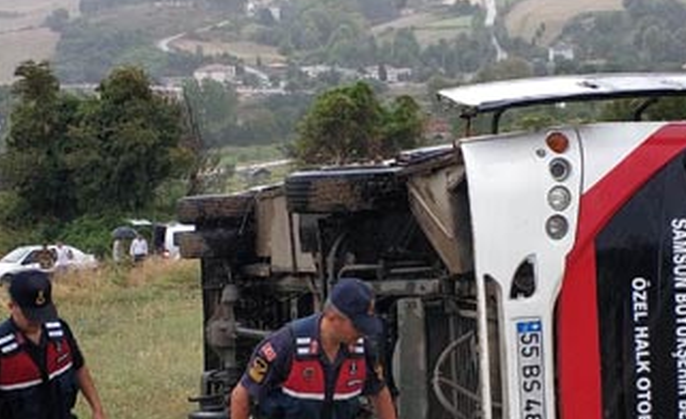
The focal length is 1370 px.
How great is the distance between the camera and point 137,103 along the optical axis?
3341 centimetres

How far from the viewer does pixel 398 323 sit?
624 cm

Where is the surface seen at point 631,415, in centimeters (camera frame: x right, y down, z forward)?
(110, 79, 521)

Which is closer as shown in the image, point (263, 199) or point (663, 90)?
point (663, 90)

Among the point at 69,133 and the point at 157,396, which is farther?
the point at 69,133

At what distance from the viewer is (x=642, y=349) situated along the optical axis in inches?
206

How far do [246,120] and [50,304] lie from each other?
68.1 metres

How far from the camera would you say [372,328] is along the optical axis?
16.9 feet

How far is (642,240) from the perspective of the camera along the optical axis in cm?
529

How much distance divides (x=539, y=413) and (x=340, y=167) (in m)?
2.33

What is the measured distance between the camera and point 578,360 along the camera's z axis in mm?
5190

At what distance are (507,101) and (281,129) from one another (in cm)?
6372

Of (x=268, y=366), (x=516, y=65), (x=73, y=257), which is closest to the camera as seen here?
(x=268, y=366)

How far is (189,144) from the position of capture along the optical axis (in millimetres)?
37667

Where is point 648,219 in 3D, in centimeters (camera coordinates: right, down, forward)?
(117, 4, 531)

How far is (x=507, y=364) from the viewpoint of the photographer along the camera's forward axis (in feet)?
16.9

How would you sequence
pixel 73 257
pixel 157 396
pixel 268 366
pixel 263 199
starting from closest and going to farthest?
pixel 268 366 < pixel 263 199 < pixel 157 396 < pixel 73 257

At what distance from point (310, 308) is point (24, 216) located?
1069 inches

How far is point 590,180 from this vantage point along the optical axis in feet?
17.4

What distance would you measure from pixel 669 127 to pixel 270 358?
179 centimetres

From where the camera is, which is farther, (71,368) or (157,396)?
(157,396)

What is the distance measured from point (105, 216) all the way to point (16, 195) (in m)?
2.43

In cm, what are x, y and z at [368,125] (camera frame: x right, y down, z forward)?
(62, -206, 3386)
